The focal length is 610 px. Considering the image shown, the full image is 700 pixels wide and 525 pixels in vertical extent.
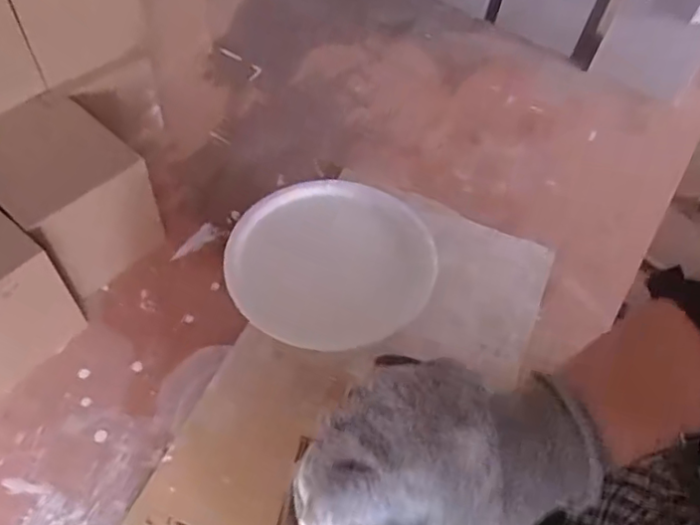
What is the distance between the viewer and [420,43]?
787 millimetres

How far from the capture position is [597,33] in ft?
2.55

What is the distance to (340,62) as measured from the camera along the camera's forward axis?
0.74 meters

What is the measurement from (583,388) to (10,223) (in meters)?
0.41

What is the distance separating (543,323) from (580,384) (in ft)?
0.83

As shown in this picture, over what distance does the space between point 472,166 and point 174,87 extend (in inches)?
14.74

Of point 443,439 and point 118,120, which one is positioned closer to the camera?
point 443,439

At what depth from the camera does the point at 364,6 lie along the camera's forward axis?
845mm

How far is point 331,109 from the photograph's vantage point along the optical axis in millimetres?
693

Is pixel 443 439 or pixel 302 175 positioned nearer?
pixel 443 439

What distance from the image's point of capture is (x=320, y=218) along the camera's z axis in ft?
1.79

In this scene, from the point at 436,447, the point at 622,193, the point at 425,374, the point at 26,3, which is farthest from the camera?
the point at 622,193

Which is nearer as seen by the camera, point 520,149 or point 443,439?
point 443,439

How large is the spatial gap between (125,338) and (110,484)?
12.6cm

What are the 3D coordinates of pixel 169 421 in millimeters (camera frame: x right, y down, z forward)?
(-145, 127, 480)

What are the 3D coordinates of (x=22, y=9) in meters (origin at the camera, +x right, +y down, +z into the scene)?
(-0.264, -0.204, 0.480)

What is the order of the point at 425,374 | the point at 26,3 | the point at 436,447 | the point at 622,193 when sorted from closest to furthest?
1. the point at 436,447
2. the point at 425,374
3. the point at 26,3
4. the point at 622,193

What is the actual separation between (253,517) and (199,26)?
0.56 m

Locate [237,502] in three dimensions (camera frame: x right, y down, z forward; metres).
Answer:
(-0.084, 0.179, 0.448)

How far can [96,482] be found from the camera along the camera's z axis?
0.45 m

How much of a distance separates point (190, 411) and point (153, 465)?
50 millimetres

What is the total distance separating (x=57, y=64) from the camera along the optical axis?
52.3cm

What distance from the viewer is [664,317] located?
30.8cm
